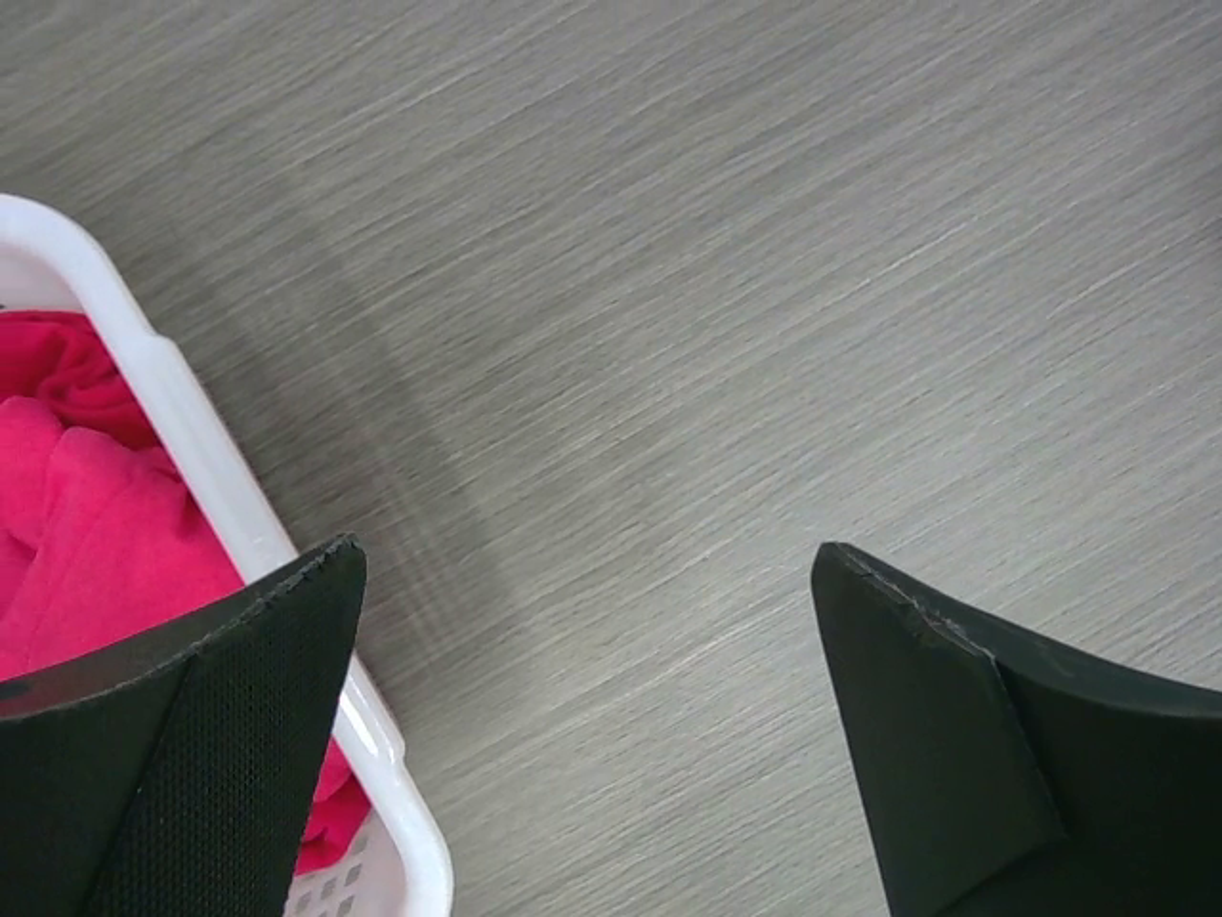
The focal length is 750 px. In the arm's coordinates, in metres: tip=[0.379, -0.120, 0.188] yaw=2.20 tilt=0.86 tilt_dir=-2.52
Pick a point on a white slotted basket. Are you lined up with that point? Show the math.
White slotted basket: at (396, 874)
Going straight down, the gripper lands at: (599, 500)
Error right in the picture ≈ -0.065 m
Error up in the picture ≈ -0.115 m
Picture right, in the arm's axes = (cos(yaw), sin(yaw)) = (cos(2.20), sin(2.20)) = (-0.589, 0.808)
Picture up, in the arm's axes = (-sin(yaw), cos(yaw)) = (-0.808, -0.589)
Move = error right × picture right + error up × picture up = -0.065 × (-0.589, 0.808) + (-0.115) × (-0.808, -0.589) = (0.131, 0.015) m
New position = tip + move = (0.379, -0.120) + (0.131, 0.015) = (0.510, -0.105) m
Length of the move = √(0.131² + 0.015²) = 0.132 m
Lined up (within 0.02 m)? 0.132 ≥ 0.02, so no
